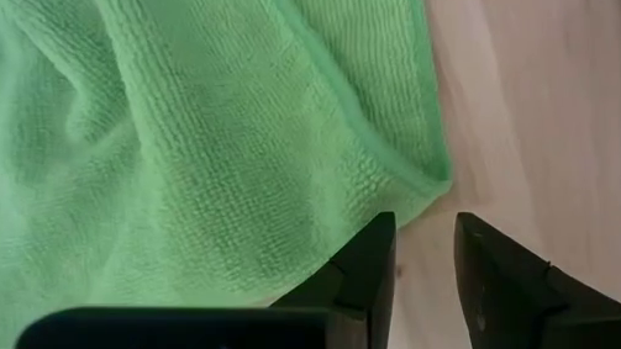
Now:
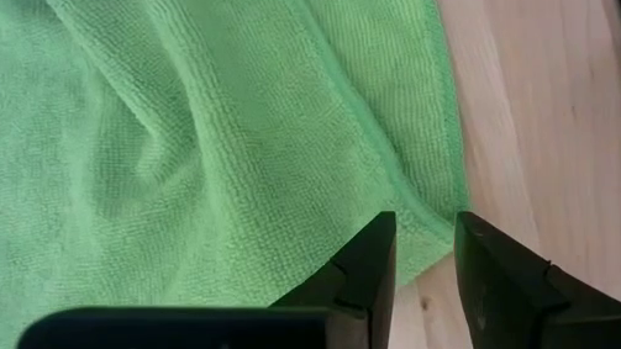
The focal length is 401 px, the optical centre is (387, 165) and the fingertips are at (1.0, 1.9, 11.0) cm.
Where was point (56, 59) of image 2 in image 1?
out of view
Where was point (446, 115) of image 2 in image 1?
[416, 49]
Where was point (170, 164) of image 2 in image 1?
[102, 122]
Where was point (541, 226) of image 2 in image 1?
[531, 173]
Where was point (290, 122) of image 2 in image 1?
[238, 67]
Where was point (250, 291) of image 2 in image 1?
[190, 261]
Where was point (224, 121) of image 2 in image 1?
[151, 62]
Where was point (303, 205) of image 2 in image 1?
[253, 160]
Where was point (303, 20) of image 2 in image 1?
out of view
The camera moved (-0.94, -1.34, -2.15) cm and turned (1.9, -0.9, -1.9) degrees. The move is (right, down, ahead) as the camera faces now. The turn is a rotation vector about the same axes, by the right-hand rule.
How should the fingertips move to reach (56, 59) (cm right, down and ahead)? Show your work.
Same point in image 1: out of view, so can't triangulate
Depth ~ 17.1 cm
Right of the camera ~ -14.3 cm
Down from the camera ~ -4.6 cm
Offset = (right, down, depth) - fingertips = (-14.3, -4.6, 17.1) - (1.0, 1.9, 11.0) = (-15.3, -6.5, 6.1) cm
Is that point where the fingertips would close? no
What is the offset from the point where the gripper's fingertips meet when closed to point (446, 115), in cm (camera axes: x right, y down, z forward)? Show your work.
Same point in image 1: (416, 49)
Lens distortion: small
With the camera's turn undone = (416, 49) rotated by (-1.9, 0.9, 1.9) degrees = (426, 64)
Parallax in y = 64 - 115 = -51 px
Pixels from centre = 64 - 165 = -101 px
Depth = (focal length * move down - pixels from centre * move ahead) / parallax = (401 * (-1.34) - (-101) * (-2.15)) / (-51) = (-537.34 - 217.15) / (-51) = -754.49 / (-51) = 14.8 cm
Right of the camera = (x - centre x) * depth / focal length = (446 - 387) * 14.8 / 401 = 2.2 cm
Down from the camera = (y - centre y) * depth / focal length = (115 - 165) * 14.8 / 401 = -1.8 cm
Offset = (right, down, depth) - fingertips = (2.2, -1.8, 14.8) - (1.0, 1.9, 11.0) = (1.2, -3.7, 3.8) cm
Is that point where the fingertips would close? no
